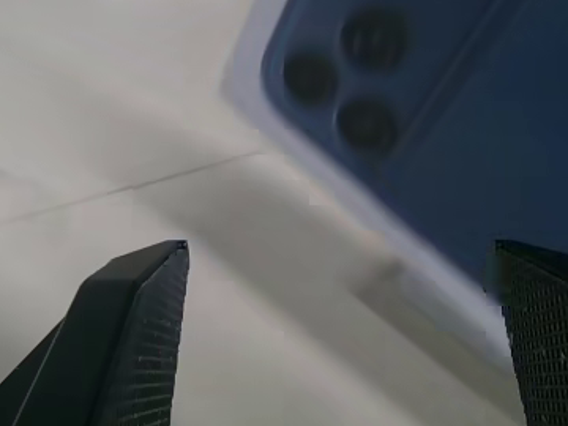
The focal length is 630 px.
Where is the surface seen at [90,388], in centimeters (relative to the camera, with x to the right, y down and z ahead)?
(-2.0, 1.8, 6.4)

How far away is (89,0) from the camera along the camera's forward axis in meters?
0.48

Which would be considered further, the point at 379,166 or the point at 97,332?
the point at 379,166

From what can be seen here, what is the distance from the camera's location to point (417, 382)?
0.758 ft

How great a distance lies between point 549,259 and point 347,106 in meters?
0.10

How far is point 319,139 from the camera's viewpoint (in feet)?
0.64

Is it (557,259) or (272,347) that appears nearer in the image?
(557,259)

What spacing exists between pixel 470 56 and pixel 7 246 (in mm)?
186

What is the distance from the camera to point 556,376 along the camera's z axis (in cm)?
8.1

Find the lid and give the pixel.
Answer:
(537,93)

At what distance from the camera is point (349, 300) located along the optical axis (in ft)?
0.85

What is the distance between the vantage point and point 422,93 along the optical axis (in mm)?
168

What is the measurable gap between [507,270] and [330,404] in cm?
13.0

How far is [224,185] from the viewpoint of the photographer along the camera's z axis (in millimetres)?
309

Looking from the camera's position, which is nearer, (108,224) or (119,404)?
(119,404)

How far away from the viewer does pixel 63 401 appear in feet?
0.21

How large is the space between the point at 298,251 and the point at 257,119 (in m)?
0.09

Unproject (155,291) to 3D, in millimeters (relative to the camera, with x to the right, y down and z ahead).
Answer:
(-17, 10, 83)
